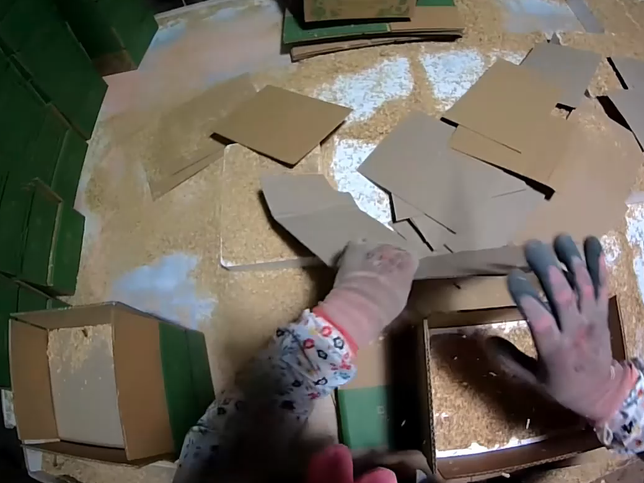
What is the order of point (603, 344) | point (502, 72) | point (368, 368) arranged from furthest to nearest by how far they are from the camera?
1. point (502, 72)
2. point (368, 368)
3. point (603, 344)

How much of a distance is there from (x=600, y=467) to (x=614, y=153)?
0.648 metres

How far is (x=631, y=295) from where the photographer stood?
0.584 metres

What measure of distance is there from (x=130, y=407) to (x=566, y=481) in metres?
0.742

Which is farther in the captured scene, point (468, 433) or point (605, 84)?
point (605, 84)

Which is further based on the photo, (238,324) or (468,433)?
(238,324)

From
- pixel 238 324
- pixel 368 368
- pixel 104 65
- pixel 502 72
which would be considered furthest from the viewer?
pixel 104 65

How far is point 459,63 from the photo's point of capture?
0.819m

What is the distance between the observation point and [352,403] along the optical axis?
0.549 m

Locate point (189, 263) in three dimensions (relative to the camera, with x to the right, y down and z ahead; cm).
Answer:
(-26.4, 4.6, 72.8)

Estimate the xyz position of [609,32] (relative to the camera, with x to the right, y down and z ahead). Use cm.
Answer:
(80.9, -60.5, 74.4)

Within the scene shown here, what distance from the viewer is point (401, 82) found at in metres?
0.815

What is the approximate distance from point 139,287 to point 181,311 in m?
0.121

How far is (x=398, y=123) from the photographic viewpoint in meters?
0.749

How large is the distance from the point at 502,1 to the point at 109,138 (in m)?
1.212

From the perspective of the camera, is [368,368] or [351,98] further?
[351,98]

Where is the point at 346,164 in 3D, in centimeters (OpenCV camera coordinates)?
(4.8, -15.4, 75.6)

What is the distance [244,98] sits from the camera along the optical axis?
2.792ft

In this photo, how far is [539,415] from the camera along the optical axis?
44.4 cm

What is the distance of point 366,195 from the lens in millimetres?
725

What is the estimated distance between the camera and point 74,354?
505 millimetres

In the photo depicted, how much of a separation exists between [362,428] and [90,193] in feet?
2.676

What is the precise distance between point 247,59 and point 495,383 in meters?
0.929
